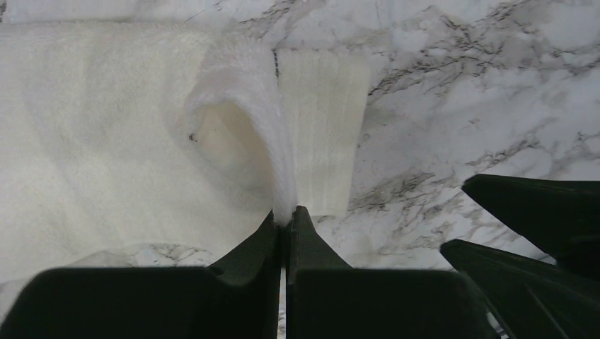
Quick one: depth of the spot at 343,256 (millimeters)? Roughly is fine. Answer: 345 mm
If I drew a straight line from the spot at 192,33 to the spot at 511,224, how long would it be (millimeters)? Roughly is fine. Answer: 240 mm
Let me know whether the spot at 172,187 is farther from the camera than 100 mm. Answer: Yes
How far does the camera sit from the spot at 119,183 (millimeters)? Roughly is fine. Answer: 233 mm
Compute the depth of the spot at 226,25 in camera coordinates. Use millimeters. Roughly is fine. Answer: 210 mm
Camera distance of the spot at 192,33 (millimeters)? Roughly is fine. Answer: 205 mm
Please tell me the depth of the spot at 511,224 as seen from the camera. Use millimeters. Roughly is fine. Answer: 189 mm
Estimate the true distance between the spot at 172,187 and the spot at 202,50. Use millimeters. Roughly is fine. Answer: 107 mm
